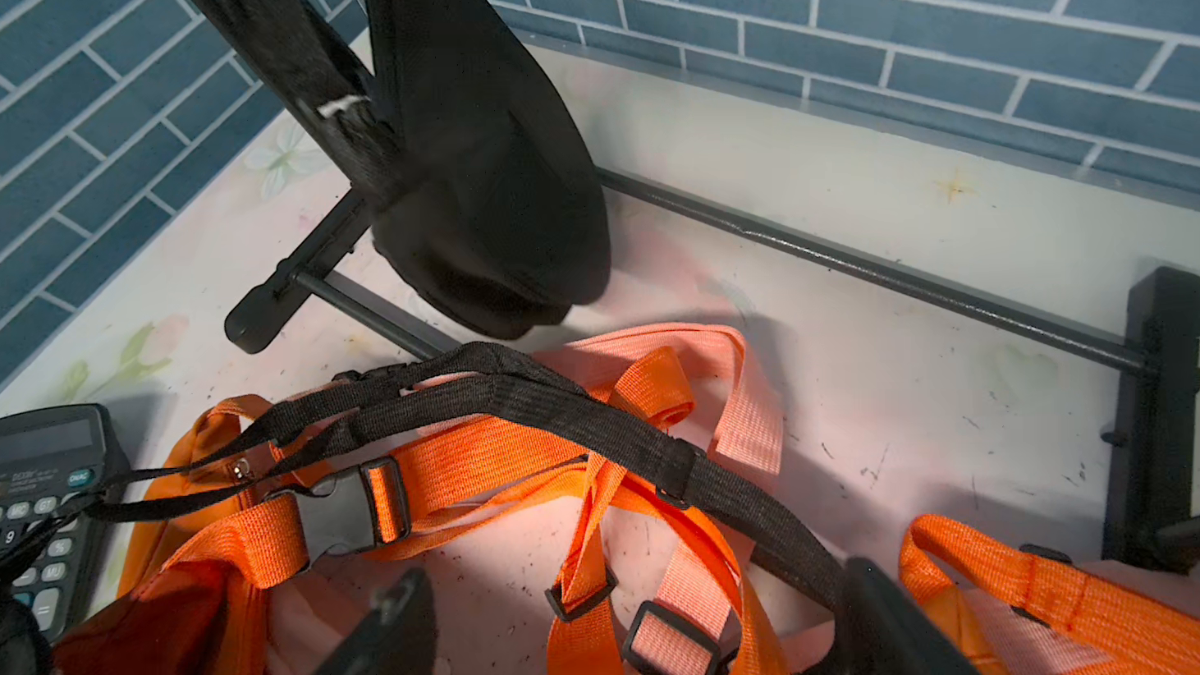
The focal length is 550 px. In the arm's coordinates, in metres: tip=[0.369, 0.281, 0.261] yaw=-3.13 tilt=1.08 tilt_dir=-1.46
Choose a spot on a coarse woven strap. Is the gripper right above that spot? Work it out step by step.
Coarse woven strap: at (1175, 653)
Spot straight below the gripper: (706, 650)
Offset right in the image ≈ 0.188 m
Offset up in the image ≈ -0.002 m
Image right, in the arm's axes = (cos(yaw), sin(yaw)) = (cos(-3.13), sin(-3.13)) = (-1.000, -0.012)
Image up, in the arm's axes = (-sin(yaw), cos(yaw)) = (0.012, -1.000)
Move = offset right × image right + offset up × image up = 0.188 × (-1.000, -0.012) + (-0.002) × (0.012, -1.000) = (-0.188, 0.000) m
Goal = tip + move = (0.369, 0.281) + (-0.188, 0.000) = (0.181, 0.281) m
Distance to move = √((-0.188)² + 0.000²) = 0.188 m
Lined up (within 0.02 m)? 0.188 ≥ 0.02, so no
